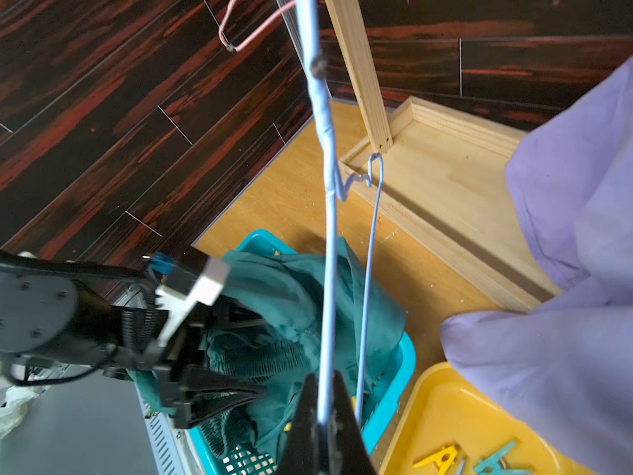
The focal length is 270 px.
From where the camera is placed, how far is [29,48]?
46.9cm

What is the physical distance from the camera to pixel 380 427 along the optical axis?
0.27 metres

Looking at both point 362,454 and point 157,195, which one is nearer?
point 362,454

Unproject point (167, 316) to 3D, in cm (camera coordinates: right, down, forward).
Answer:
(-13.5, 6.7, 24.1)

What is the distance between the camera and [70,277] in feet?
0.70

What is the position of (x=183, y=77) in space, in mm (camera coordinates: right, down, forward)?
(-320, -358, 634)

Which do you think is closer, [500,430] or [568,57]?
[500,430]

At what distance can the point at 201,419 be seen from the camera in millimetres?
264

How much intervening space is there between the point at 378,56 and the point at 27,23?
679 mm

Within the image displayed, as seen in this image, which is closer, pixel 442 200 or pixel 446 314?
pixel 446 314

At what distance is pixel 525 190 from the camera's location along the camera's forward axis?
41.2 centimetres

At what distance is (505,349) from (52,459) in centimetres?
84.0

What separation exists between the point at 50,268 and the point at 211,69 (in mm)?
619

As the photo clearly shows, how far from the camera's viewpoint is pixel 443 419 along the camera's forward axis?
33.4 centimetres

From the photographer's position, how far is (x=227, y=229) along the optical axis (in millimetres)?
710

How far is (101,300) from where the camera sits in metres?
0.23

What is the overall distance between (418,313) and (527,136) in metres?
0.30
